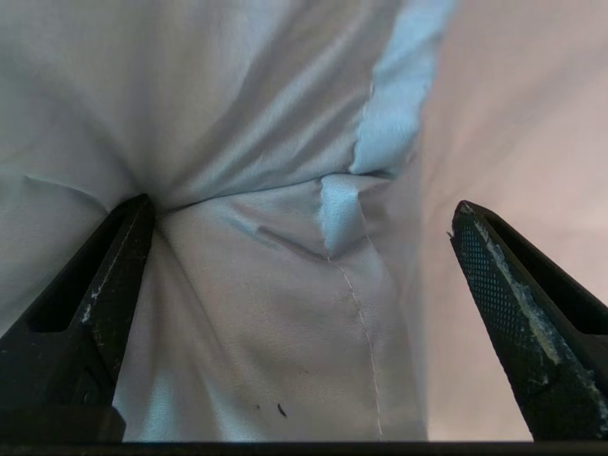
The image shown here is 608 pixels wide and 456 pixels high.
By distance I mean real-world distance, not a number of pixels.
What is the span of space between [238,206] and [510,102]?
119 mm

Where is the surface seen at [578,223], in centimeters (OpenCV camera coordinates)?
(11.1, -0.2, 17.1)

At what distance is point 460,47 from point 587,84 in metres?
0.05

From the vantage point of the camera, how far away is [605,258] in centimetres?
17.2

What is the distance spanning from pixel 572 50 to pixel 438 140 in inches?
2.18

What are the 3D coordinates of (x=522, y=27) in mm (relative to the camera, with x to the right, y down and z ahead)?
(83, -77, 160)

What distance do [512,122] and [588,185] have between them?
39 mm

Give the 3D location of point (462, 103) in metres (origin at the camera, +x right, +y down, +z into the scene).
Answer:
(0.064, -0.051, 0.171)

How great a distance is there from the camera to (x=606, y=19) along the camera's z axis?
153 millimetres

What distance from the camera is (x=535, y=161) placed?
0.17 meters

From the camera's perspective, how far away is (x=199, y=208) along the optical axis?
0.12 metres

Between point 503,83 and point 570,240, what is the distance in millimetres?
70

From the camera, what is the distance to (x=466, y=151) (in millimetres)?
175

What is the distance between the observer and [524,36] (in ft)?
0.53

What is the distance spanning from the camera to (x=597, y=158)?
0.539ft

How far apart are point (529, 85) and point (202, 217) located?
0.449 ft

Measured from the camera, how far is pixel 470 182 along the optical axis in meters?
0.18

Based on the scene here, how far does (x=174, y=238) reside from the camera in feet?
0.39
